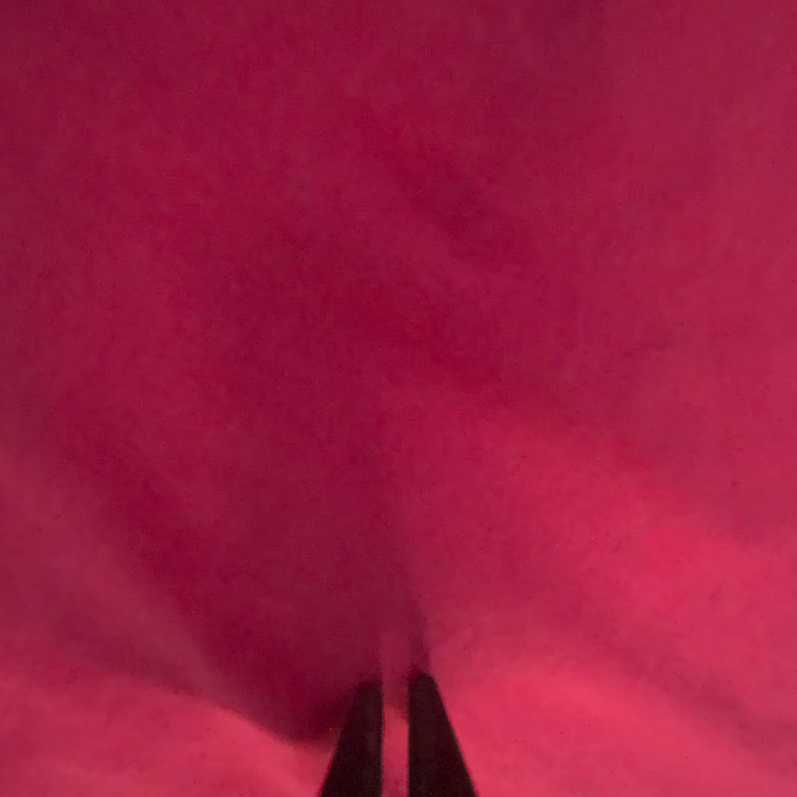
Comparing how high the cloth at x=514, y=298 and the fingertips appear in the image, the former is higher.
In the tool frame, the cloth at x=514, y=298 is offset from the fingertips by 2 centimeters right, 7 centimeters up and 1 centimeter forward.
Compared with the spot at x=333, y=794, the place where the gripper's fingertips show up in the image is higher.
